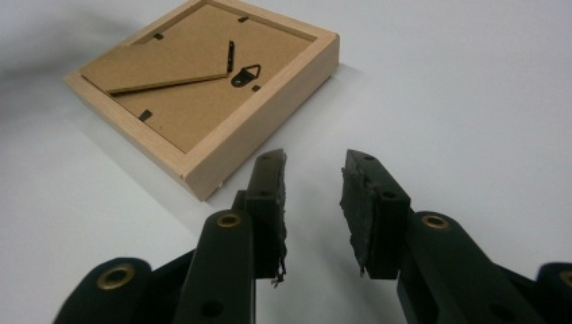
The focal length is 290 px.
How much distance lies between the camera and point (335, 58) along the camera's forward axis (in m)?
0.18

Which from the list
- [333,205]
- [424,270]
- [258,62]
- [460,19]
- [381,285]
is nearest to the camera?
[424,270]

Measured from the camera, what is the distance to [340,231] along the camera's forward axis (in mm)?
133

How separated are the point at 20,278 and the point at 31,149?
0.09 metres

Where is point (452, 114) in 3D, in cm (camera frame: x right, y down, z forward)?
(9.4, -2.7, 16.5)

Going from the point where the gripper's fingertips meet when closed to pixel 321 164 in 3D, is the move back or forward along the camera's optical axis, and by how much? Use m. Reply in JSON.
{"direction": "forward", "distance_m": 0.043}

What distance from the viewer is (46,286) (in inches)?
5.25

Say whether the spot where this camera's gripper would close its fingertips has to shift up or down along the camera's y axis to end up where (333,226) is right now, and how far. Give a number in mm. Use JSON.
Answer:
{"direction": "down", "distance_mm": 23}

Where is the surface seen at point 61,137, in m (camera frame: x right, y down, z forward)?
(-0.145, -0.016, 0.188)

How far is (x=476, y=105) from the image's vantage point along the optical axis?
0.17 metres

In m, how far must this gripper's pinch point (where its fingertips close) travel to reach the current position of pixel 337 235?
0.04

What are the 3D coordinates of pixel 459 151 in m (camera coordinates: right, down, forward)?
(0.090, -0.005, 0.151)

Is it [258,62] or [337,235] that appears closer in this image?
[337,235]

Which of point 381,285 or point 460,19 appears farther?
point 460,19

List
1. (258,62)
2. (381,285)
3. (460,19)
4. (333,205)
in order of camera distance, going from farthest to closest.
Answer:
(460,19) → (258,62) → (333,205) → (381,285)

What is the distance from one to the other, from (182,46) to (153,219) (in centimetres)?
10.4

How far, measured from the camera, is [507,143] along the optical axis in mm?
150

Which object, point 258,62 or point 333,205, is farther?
point 258,62

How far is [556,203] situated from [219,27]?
0.21m

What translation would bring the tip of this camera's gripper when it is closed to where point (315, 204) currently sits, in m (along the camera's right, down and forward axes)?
(0.005, 0.014, 0.030)

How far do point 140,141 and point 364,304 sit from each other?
12.2cm

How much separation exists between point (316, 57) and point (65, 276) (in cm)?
16.4

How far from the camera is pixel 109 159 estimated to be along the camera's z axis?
0.566ft

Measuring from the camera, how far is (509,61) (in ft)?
0.60

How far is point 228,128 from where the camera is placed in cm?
13.6

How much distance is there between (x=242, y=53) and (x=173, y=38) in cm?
5.3

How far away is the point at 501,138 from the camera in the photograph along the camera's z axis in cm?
15.2
